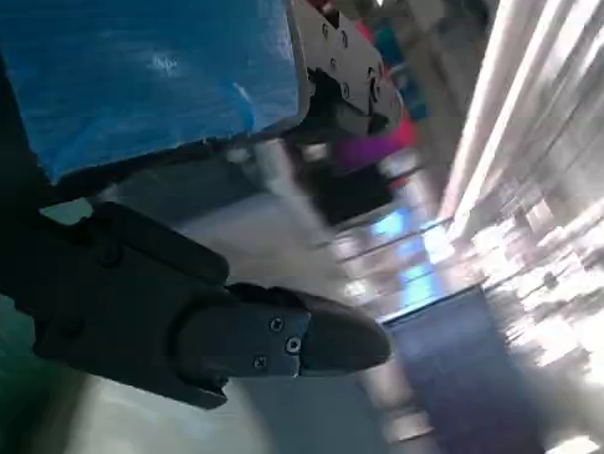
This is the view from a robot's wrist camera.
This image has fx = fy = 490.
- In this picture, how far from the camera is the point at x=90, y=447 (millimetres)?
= 297
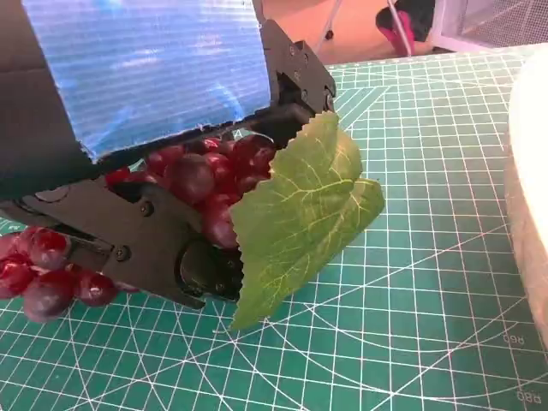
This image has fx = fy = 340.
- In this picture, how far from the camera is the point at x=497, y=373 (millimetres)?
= 106
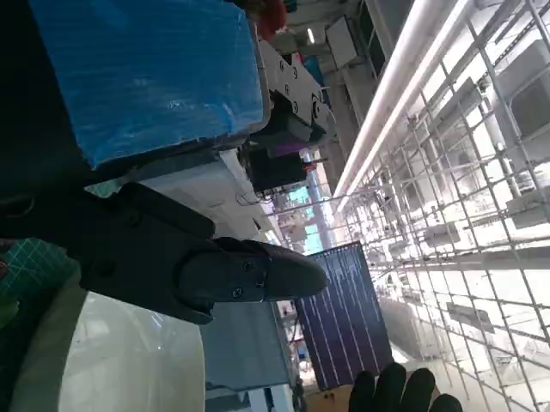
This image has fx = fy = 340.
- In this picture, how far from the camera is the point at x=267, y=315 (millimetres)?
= 1171
